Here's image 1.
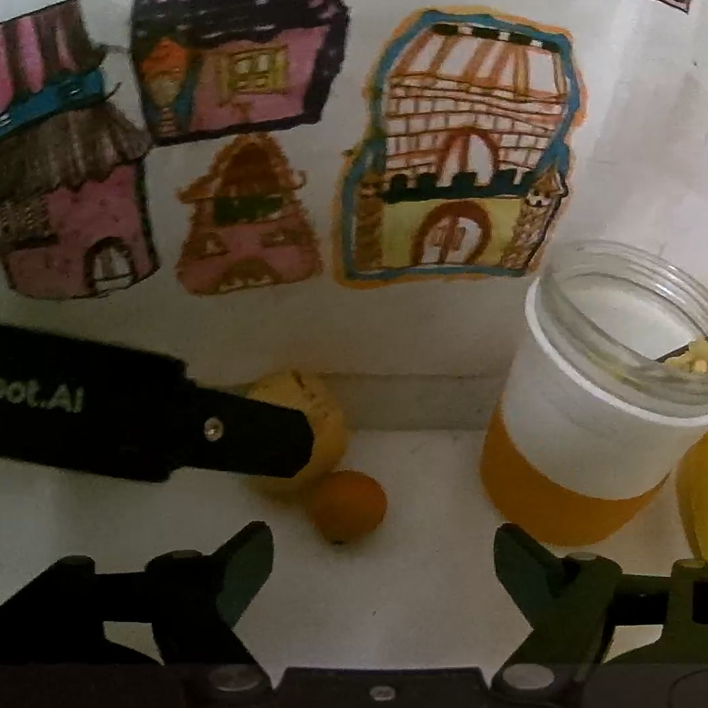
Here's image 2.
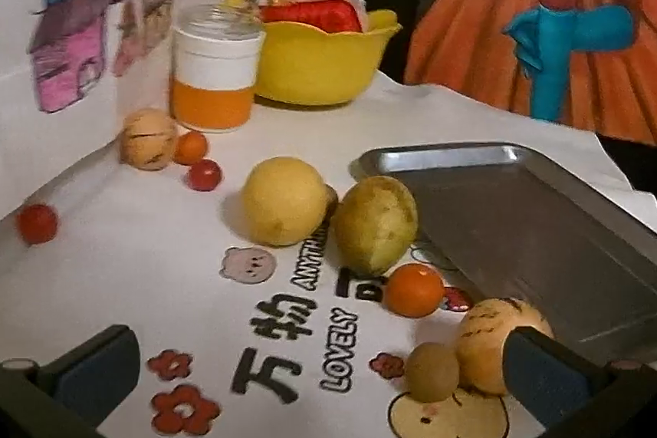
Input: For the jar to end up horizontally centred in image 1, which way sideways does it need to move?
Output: left
